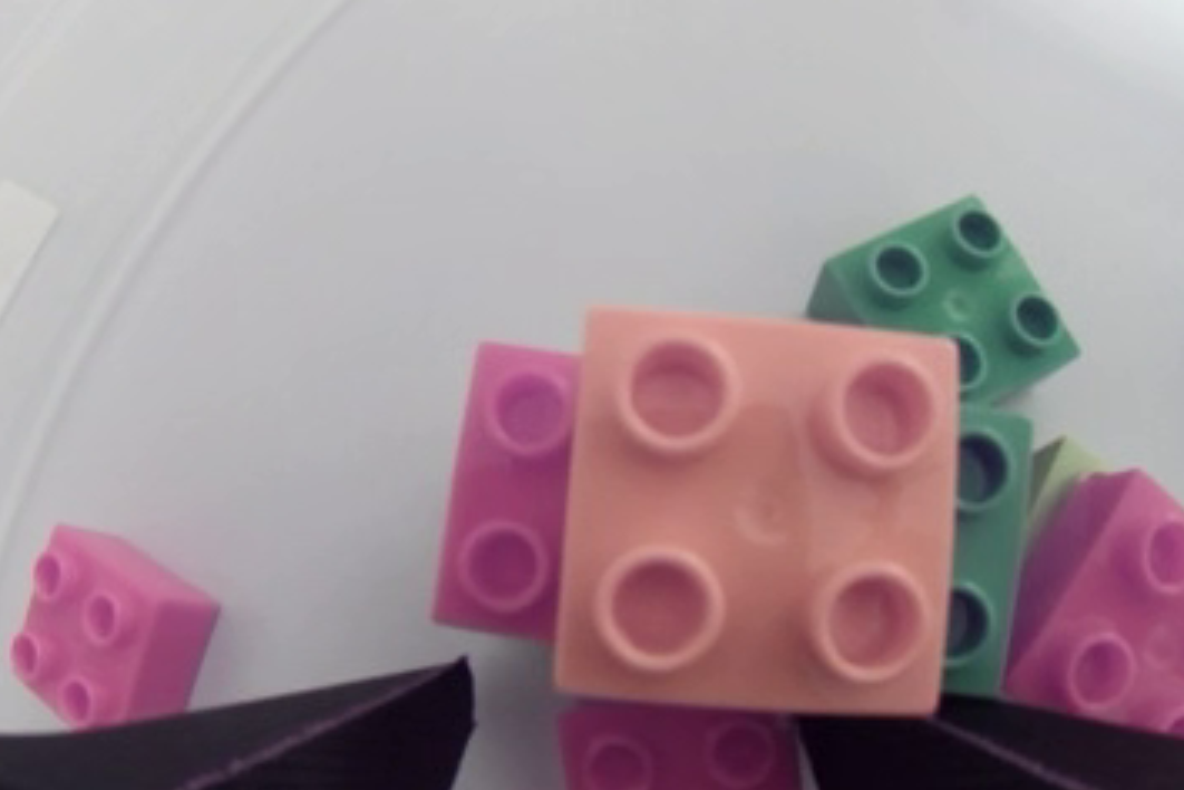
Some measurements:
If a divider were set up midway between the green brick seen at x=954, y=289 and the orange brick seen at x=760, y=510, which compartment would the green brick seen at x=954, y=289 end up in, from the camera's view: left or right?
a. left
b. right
b
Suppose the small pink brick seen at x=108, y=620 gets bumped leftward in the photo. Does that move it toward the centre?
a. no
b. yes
a
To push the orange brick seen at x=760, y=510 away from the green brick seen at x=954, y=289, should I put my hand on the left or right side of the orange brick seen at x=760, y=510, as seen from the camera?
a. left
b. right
b
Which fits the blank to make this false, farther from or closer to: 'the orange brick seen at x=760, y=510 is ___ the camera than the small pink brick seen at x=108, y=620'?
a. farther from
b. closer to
a
